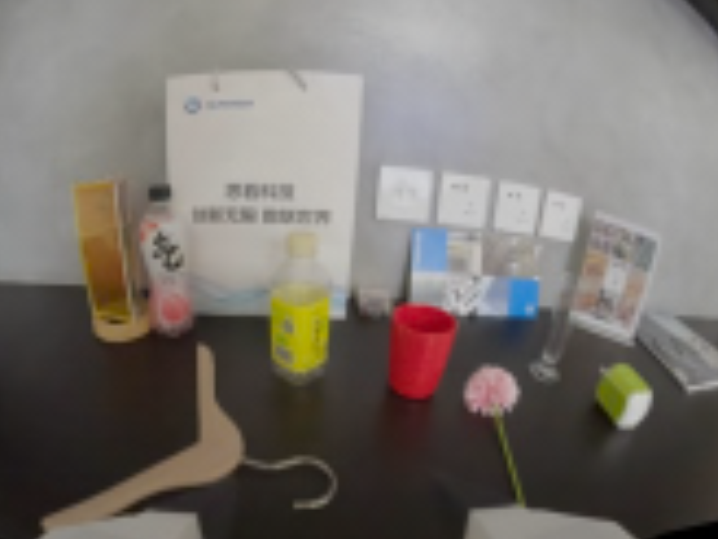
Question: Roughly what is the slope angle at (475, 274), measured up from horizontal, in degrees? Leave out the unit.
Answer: 70

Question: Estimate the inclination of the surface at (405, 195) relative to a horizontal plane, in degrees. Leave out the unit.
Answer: 89

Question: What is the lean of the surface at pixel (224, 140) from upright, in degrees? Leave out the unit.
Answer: 4

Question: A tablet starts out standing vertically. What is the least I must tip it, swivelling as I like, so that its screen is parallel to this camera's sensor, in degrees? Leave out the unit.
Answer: 21

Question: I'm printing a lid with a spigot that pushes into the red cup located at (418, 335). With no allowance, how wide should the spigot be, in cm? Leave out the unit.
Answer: 6.0

